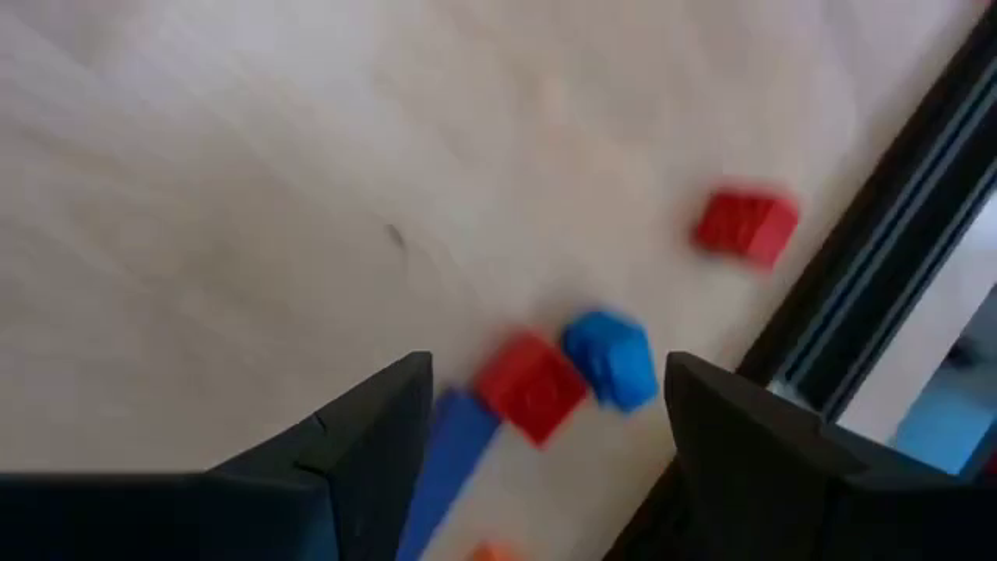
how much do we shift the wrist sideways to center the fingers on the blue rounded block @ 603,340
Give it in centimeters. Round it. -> From here, 3cm right.
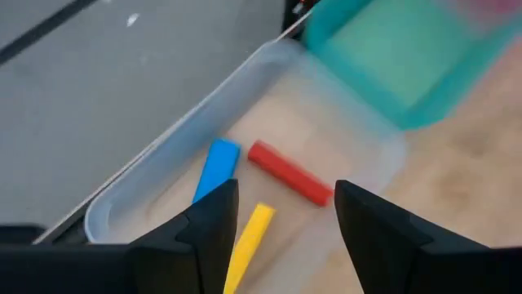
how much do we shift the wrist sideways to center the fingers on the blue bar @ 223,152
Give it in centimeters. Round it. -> From here, 4cm left.
